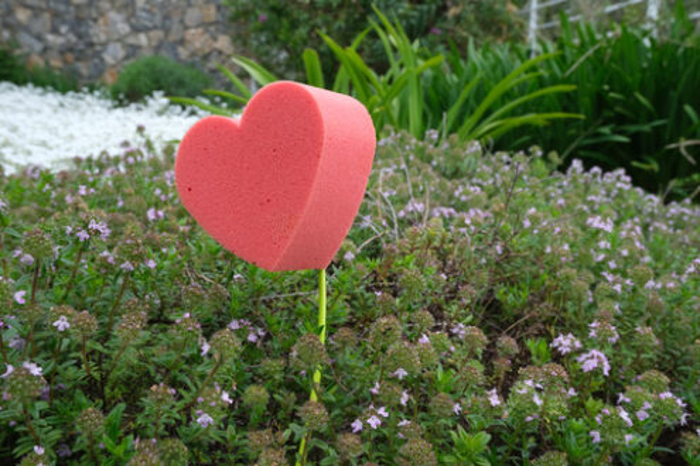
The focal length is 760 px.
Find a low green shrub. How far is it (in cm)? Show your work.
Position in the image: (159, 79)
Edges: (115, 82), (210, 78)
Apparent span = √((210 - 115)² + (82 - 78)²) = 95 px
Physical span ≈ 45.0 cm
Distance = focal length × physical span / apparent span = 760 × 45.0 / 95 = 360.0 cm
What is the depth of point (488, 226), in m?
1.146
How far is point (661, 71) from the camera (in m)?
1.911
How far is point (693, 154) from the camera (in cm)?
188.9
